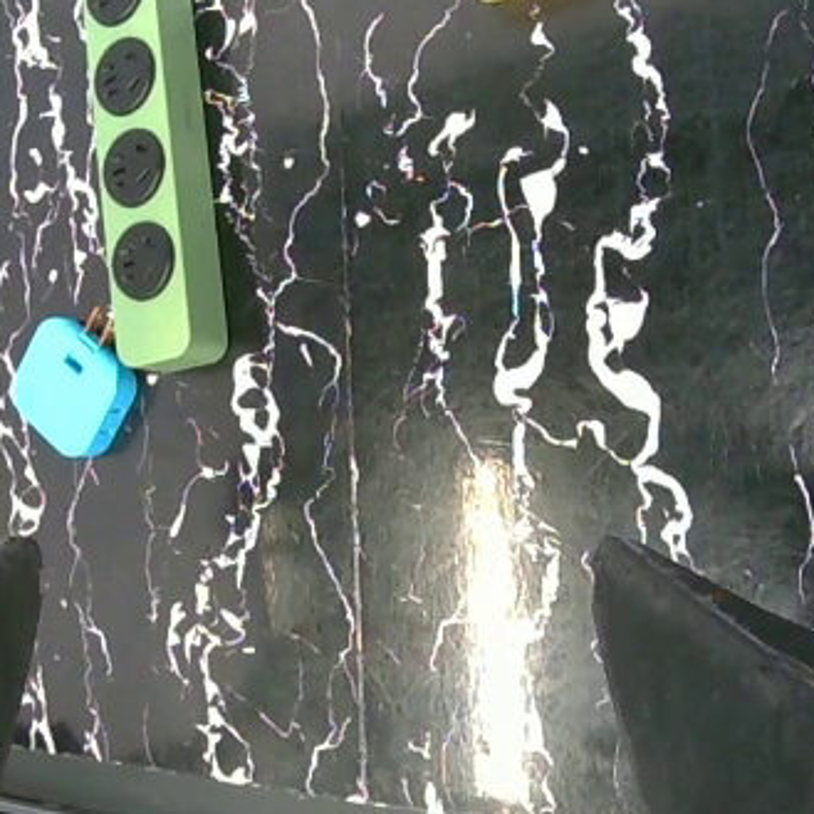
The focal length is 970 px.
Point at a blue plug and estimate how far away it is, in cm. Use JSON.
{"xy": [75, 389], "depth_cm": 49.1}
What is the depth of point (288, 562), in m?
0.446
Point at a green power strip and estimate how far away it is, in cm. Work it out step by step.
Pixel: (147, 92)
Opposite edges: (93, 115), (201, 103)
Size in pixels = √((201 - 93)² + (115 - 103)²) = 109 px
Physical size ≈ 5.3 cm
Depth = focal length × physical size / size in pixels = 970 × 5.3 / 109 = 47.2 cm
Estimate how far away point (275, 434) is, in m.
0.449
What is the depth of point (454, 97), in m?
0.404
